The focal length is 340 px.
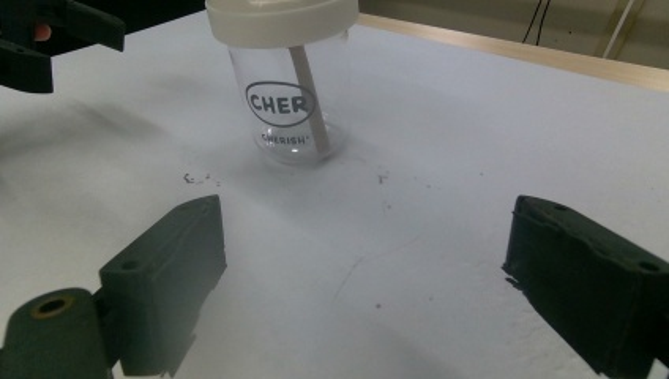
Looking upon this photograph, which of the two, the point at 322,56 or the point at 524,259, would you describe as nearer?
the point at 524,259

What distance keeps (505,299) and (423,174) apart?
0.303 ft

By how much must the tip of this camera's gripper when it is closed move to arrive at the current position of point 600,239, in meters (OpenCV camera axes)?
(0.046, 0.004, -0.042)

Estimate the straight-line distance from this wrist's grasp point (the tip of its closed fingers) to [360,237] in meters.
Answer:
0.078

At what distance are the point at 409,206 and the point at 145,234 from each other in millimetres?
154

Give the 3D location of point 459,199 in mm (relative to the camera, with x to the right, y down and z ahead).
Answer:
(75, 6, 204)

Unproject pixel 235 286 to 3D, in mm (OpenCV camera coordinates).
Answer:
(-48, 48, 169)

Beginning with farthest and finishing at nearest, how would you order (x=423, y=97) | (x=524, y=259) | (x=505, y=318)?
1. (x=423, y=97)
2. (x=505, y=318)
3. (x=524, y=259)

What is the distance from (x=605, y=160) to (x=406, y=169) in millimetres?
131

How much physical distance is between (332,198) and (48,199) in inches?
7.50

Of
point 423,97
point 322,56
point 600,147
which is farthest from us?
point 423,97

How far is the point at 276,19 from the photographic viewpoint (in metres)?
0.159

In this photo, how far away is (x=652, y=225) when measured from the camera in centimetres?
18.3

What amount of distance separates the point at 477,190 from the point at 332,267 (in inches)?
4.04

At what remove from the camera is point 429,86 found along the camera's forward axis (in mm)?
310

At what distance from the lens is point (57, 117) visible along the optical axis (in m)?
0.312

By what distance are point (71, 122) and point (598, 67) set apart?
1.710 feet

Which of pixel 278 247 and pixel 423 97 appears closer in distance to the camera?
pixel 278 247

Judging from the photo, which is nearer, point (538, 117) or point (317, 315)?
point (317, 315)

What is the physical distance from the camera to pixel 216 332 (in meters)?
0.152

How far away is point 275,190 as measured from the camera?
220 mm

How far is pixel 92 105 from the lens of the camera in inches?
12.89

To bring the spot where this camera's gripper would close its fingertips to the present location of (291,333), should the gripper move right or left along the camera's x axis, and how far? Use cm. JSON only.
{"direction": "left", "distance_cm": 2.8}

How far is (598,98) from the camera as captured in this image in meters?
0.278

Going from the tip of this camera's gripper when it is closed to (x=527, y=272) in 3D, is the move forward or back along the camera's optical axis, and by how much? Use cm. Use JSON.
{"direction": "back", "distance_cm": 2.6}

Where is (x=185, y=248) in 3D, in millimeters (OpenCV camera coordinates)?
(-32, 13, 73)

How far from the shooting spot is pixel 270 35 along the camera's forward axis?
0.535ft
